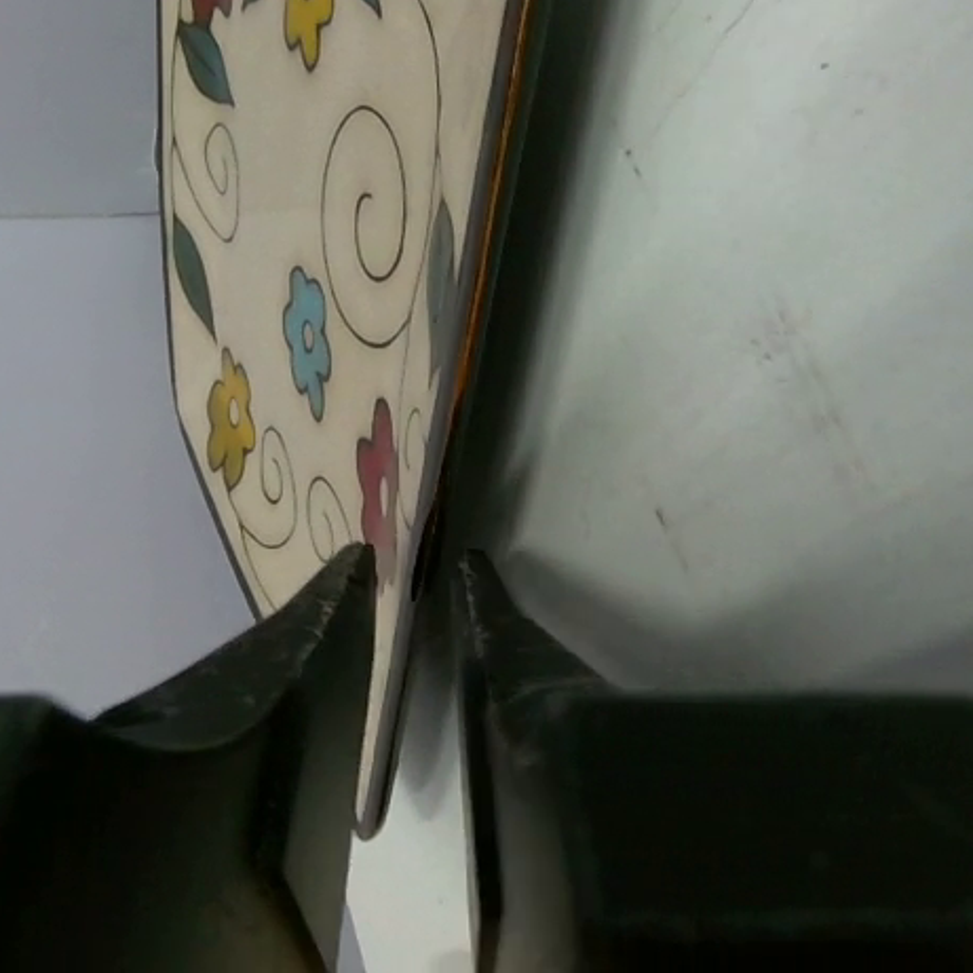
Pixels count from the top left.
For alignment with the flowered plate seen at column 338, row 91, would you move the gripper left or right?
=> left
By how much should the gripper move forward to bring its tips level with the flowered plate? Report lengths in meters. No need to be exact. Just the number.
=> 0.08
